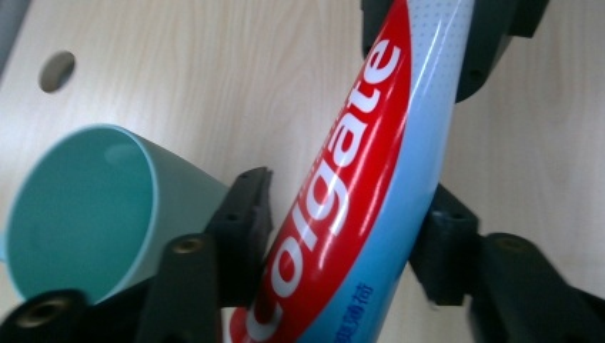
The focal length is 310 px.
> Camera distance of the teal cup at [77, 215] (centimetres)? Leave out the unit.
17.5
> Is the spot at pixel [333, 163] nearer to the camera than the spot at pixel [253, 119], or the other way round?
spot at pixel [333, 163]
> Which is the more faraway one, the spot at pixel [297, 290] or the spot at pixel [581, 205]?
spot at pixel [581, 205]
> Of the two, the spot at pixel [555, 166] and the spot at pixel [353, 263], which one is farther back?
spot at pixel [555, 166]
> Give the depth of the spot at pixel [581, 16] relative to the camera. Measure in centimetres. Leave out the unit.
19.3
